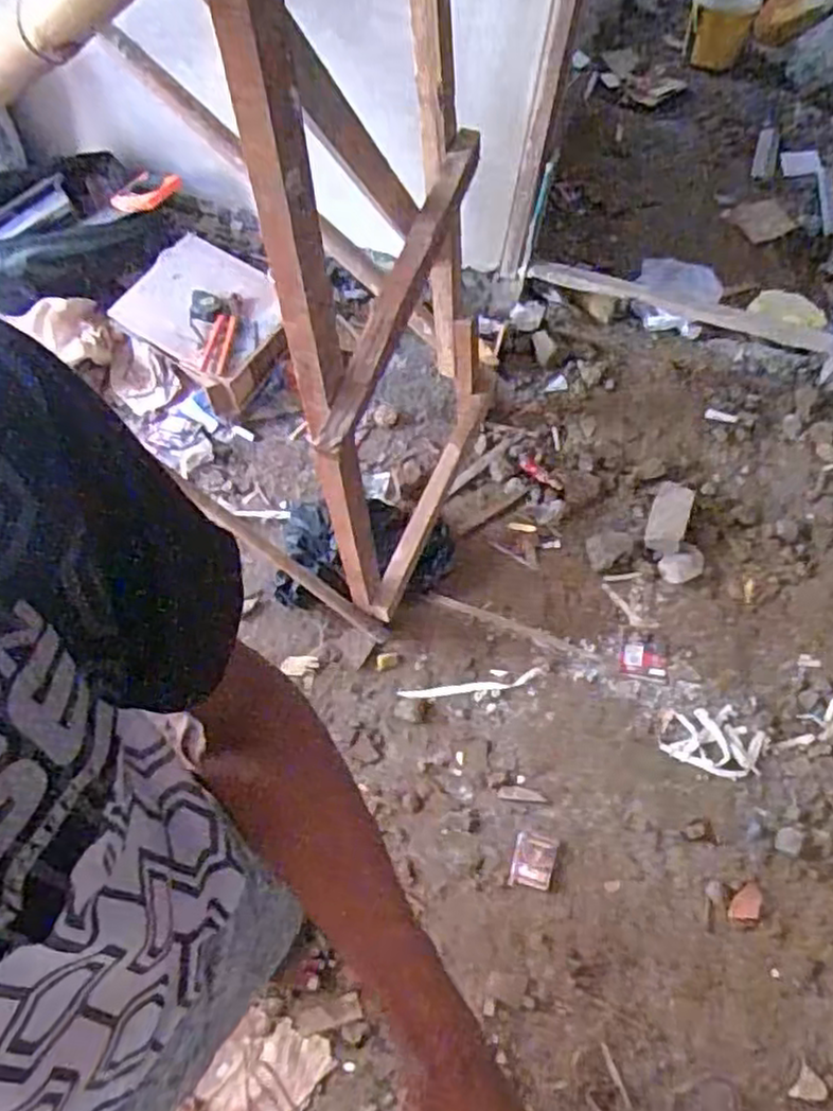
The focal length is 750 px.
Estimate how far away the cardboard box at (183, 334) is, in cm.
177.3
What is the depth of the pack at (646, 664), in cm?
152.9
